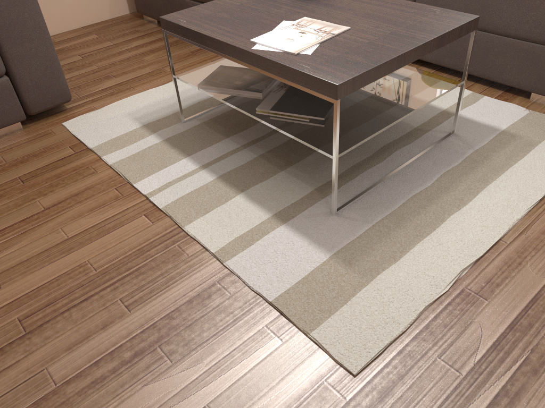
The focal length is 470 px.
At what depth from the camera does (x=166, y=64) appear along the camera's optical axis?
320 centimetres

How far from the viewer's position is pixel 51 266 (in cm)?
175

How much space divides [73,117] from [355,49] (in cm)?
171

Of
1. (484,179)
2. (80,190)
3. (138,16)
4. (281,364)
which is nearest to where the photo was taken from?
(281,364)

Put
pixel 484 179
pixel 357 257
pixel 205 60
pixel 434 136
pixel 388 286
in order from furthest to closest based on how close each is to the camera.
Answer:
1. pixel 205 60
2. pixel 434 136
3. pixel 484 179
4. pixel 357 257
5. pixel 388 286

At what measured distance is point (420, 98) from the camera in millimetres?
2021

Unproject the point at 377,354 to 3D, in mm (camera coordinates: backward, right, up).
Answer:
(-1371, 304, -438)

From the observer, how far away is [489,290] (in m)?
1.53

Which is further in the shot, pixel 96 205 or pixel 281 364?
pixel 96 205

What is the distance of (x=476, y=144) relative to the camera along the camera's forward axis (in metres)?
2.18

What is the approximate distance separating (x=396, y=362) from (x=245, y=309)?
19.5 inches

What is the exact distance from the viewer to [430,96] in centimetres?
202

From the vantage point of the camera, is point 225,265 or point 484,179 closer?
point 225,265

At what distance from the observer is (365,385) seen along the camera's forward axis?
51.4 inches

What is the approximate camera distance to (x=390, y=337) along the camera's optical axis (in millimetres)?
1411

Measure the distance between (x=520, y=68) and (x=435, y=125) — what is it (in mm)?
567

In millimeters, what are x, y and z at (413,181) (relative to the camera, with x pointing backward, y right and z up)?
(-2005, 598, 96)

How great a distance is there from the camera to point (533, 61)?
2.37m

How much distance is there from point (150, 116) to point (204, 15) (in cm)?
69

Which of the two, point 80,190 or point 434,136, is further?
point 434,136

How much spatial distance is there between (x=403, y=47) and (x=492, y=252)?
2.63 feet

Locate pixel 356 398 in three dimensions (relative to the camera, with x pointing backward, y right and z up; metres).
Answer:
(-1.28, 0.23, -0.53)

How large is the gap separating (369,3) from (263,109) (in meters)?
0.71
